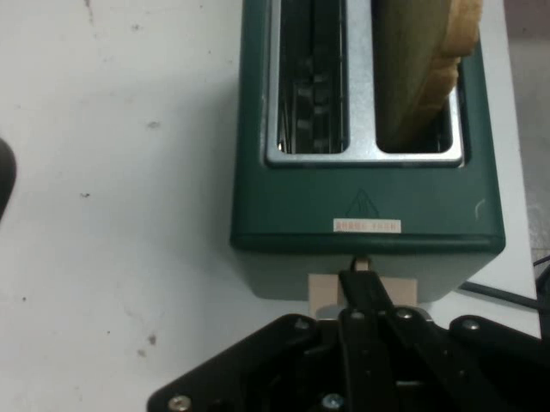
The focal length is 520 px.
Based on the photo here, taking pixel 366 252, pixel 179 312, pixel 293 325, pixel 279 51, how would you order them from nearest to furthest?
pixel 293 325 < pixel 366 252 < pixel 279 51 < pixel 179 312

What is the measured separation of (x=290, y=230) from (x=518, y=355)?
128mm

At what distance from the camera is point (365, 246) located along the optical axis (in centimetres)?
23.6

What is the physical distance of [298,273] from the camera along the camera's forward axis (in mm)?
283

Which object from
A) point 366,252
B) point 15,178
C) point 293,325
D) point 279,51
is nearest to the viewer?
point 293,325

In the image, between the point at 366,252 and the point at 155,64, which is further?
the point at 155,64

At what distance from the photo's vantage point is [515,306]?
14.74 inches

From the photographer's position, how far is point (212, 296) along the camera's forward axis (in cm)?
39.1

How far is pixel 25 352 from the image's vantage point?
15.27 inches

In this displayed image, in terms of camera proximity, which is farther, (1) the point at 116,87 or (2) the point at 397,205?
(1) the point at 116,87

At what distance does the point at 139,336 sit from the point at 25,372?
8.6 centimetres

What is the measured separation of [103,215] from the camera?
419 millimetres

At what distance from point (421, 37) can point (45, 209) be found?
0.322m

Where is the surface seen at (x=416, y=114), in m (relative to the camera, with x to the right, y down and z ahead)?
(0.072, -0.047, 0.267)

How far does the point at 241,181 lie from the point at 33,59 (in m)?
0.323

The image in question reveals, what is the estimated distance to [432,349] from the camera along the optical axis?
11.6 centimetres

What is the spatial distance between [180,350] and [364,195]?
0.684ft

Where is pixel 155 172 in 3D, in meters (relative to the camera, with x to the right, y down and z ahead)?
(-0.099, -0.027, 0.428)

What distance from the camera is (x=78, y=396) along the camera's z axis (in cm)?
37.5

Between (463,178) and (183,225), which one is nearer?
(463,178)

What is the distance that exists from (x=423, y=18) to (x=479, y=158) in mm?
71

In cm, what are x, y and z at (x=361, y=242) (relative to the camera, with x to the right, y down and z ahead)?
(3.9, 1.7, 23.6)

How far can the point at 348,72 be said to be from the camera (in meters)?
0.268
